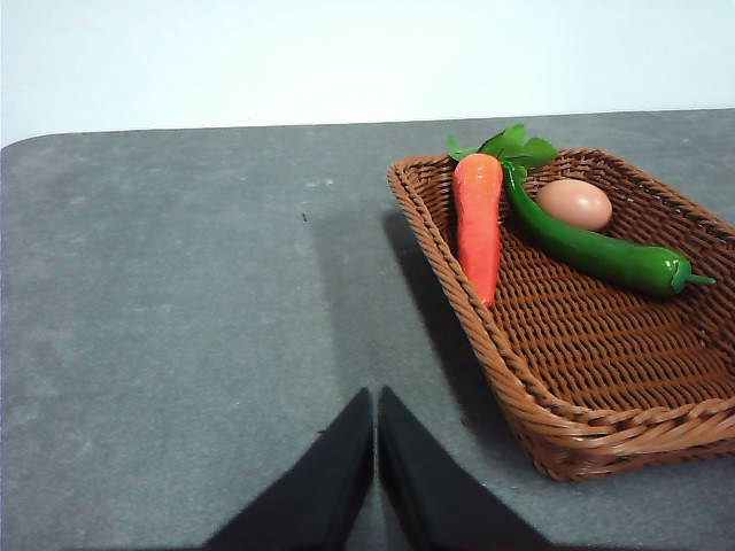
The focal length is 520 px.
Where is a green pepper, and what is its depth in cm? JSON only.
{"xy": [655, 270], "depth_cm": 33.0}
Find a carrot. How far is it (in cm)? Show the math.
Pixel: (478, 172)
Edge pixels: (457, 229), (498, 229)
Size in pixels = 498 − 457 = 41 px
Physical size ≈ 2.9 cm
Depth = focal length × physical size / size in pixels = 520 × 2.9 / 41 = 36.8 cm
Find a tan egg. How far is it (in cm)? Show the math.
Pixel: (575, 201)
Edge pixels: (543, 187), (610, 217)
Size in pixels = √((610 − 543)² + (217 − 187)²) = 73 px
Physical size ≈ 5.6 cm
Depth = focal length × physical size / size in pixels = 520 × 5.6 / 73 = 39.9 cm
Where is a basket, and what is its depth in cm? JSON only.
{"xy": [611, 379], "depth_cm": 28.7}
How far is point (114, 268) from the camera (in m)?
0.402
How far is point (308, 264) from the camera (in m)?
0.409
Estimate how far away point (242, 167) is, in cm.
58.3
